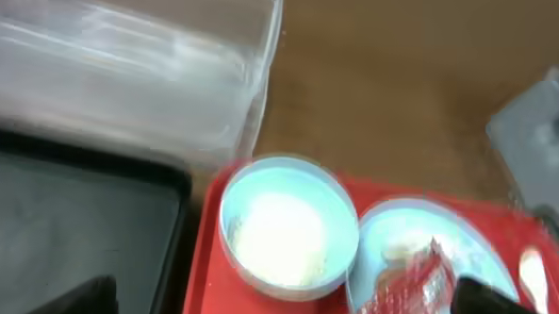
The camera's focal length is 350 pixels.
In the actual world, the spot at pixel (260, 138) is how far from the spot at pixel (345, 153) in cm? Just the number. 10.2
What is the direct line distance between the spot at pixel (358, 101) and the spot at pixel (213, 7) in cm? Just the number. 21.5
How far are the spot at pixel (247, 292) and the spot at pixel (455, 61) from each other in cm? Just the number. 53.6
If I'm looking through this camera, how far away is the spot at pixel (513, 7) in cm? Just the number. 53.3
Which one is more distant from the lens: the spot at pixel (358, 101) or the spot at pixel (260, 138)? spot at pixel (358, 101)
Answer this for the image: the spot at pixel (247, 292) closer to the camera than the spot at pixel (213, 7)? yes
